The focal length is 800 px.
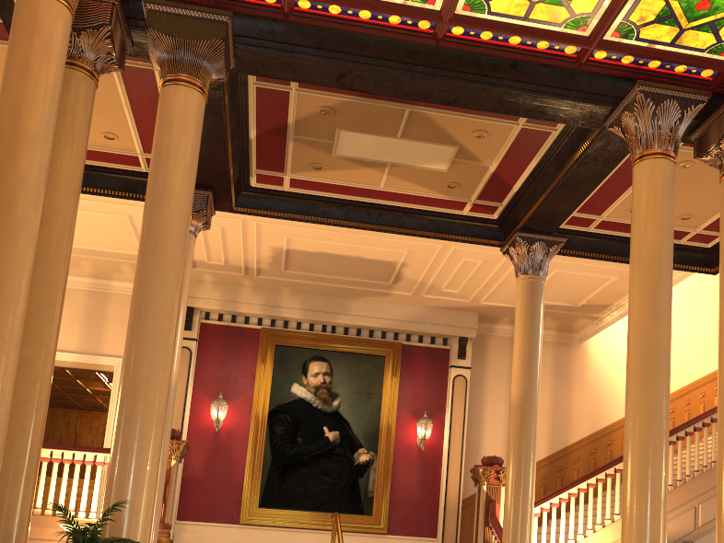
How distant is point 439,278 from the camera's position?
13001 millimetres

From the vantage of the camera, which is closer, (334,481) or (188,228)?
(188,228)

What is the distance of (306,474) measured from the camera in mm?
13543

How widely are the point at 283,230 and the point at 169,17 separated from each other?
529 cm

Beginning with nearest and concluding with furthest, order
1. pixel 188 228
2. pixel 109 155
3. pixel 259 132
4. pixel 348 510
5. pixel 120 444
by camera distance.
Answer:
pixel 120 444
pixel 188 228
pixel 259 132
pixel 109 155
pixel 348 510

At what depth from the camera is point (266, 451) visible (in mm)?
13592

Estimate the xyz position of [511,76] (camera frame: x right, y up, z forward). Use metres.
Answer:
(1.27, 1.63, 7.24)

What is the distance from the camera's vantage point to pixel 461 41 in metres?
7.14

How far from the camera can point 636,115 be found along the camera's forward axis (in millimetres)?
7030

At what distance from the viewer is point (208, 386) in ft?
45.5

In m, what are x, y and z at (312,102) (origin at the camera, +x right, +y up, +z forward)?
(-0.49, 1.61, 8.30)

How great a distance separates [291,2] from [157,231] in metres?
2.16

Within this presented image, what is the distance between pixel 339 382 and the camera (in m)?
14.2

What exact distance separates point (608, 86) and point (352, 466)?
8381 mm

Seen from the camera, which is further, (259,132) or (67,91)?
(259,132)

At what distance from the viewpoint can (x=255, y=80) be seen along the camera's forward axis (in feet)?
26.4

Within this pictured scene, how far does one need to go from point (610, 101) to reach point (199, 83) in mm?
3496

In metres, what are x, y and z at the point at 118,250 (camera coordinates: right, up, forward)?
(-3.80, 0.28, 12.98)

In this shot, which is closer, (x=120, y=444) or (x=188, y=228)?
(x=120, y=444)

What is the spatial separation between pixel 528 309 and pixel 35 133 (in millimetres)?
6118

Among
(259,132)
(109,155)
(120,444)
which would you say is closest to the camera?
(120,444)

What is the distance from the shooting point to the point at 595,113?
7447mm

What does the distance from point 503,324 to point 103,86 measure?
8.90m
